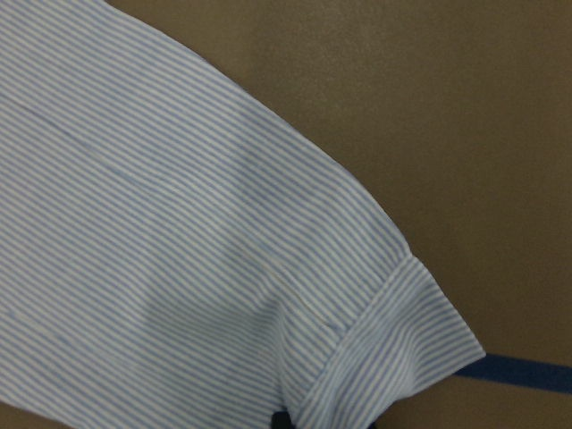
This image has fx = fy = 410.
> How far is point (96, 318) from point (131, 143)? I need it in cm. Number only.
6.6
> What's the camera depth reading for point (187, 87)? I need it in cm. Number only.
15.5
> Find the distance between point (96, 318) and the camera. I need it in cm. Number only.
15.2
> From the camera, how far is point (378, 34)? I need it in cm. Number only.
15.4
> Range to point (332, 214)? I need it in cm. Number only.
14.9
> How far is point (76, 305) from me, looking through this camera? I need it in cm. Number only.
15.3
